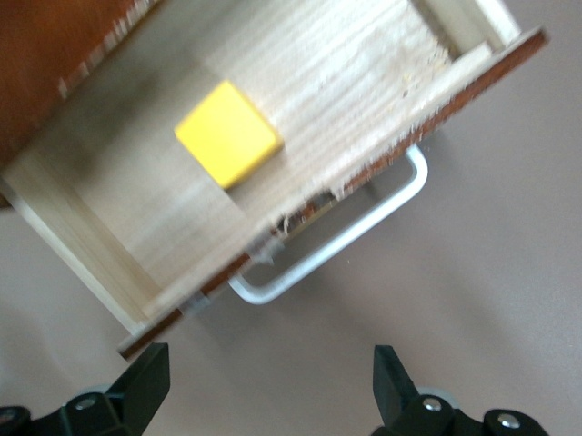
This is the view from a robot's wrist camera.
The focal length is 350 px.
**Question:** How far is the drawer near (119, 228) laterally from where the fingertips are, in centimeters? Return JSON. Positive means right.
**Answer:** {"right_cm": -13.6}

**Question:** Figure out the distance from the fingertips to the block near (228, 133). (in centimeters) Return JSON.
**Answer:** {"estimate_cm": 13.7}

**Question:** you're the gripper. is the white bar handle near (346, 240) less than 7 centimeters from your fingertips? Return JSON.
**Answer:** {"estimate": false}

